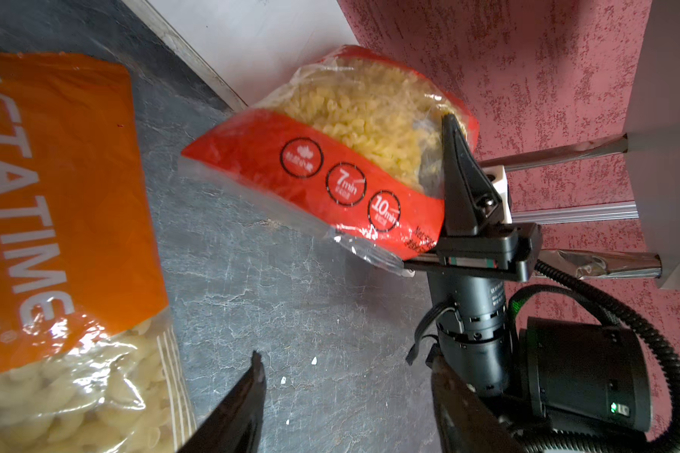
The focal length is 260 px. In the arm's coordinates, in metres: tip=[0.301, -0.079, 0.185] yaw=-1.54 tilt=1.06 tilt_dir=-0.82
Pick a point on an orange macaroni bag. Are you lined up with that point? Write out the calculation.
Orange macaroni bag: pixel (86, 391)
Spot straight below the gripper: (177, 325)
Offset right in the image ≈ -0.047 m
Offset up in the image ≈ -0.021 m
Image right, in the arm's axes = (cos(yaw), sin(yaw)) = (cos(-1.54), sin(-1.54)) = (0.031, -1.000)
Image up, in the arm's axes = (-sin(yaw), cos(yaw)) = (1.000, 0.031)
Move = offset right * image right + offset up * image up = -0.047 * (0.031, -1.000) + (-0.021) * (1.000, 0.031) = (-0.022, 0.046) m
Goal = tip + move = (0.301, -0.079) + (-0.022, 0.046) = (0.279, -0.033) m
Length of the move = sqrt((-0.022)^2 + 0.046^2) = 0.051 m
Lined up (within 0.02 m)? 0.051 >= 0.02, so no
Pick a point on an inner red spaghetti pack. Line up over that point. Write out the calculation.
Inner red spaghetti pack: pixel (332, 153)
Spot straight below the gripper: (177, 325)
Offset right in the image ≈ 0.020 m
Offset up in the image ≈ 0.093 m
Image right, in the arm's axes = (cos(yaw), sin(yaw)) = (cos(-1.54), sin(-1.54)) = (0.031, -1.000)
Image up, in the arm's axes = (-sin(yaw), cos(yaw)) = (1.000, 0.031)
Move = offset right * image right + offset up * image up = 0.020 * (0.031, -1.000) + 0.093 * (1.000, 0.031) = (0.094, -0.017) m
Goal = tip + move = (0.301, -0.079) + (0.094, -0.017) = (0.395, -0.096) m
Length of the move = sqrt(0.094^2 + (-0.017)^2) = 0.096 m
Already lined up (within 0.02 m)? 0.096 >= 0.02, so no
